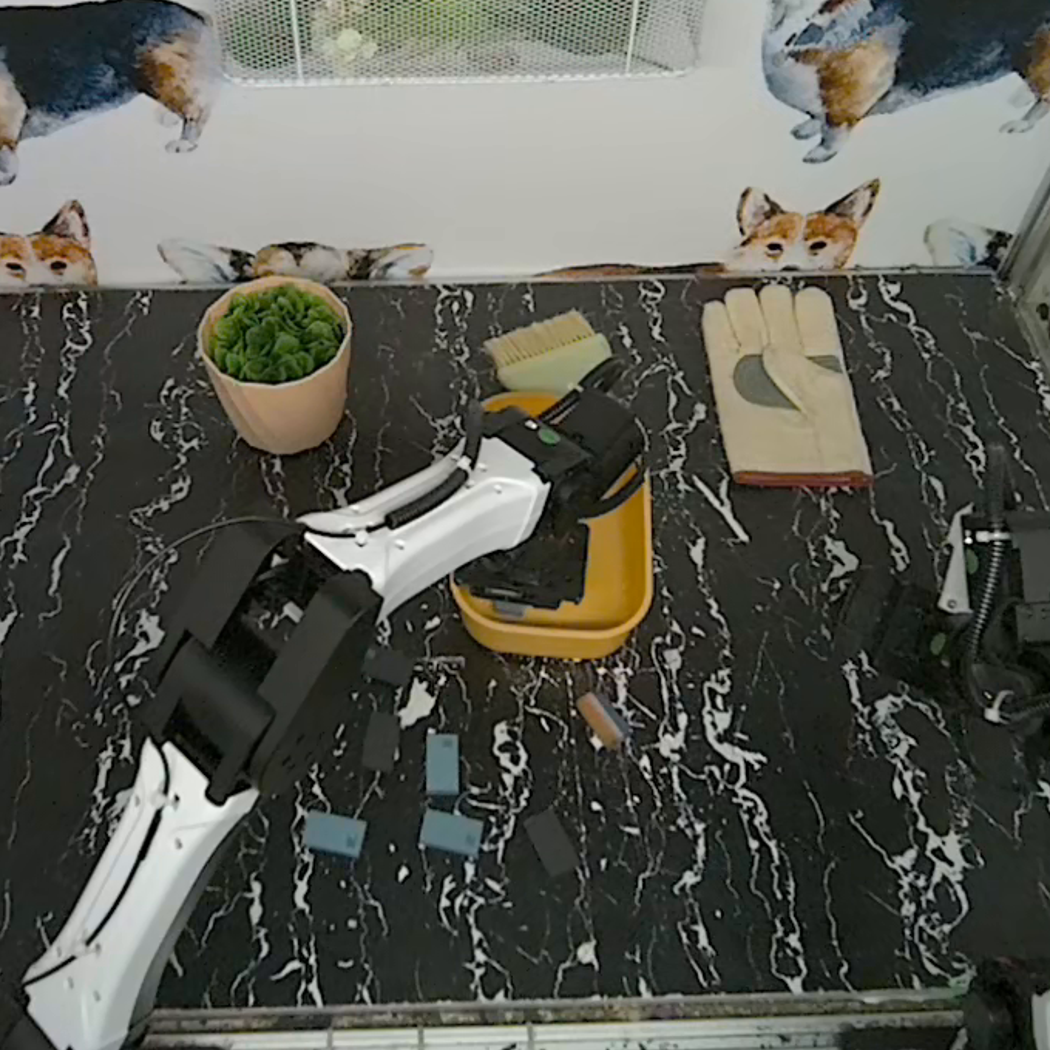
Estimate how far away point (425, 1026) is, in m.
0.802
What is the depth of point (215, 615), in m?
0.601
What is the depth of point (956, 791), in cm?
88.8
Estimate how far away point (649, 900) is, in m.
0.843
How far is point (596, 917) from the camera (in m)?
0.834
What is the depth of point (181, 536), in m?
1.050
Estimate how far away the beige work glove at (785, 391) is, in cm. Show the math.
Opposite edges: (722, 403), (848, 379)
Real size: about 12.9 cm
Size in pixels = sqrt((848 - 722)^2 + (403 - 379)^2) = 128 px
Focal length: about 1150 px
Depth = focal length * real size / size in pixels = 1150 * 12.9 / 128 = 115.9 cm
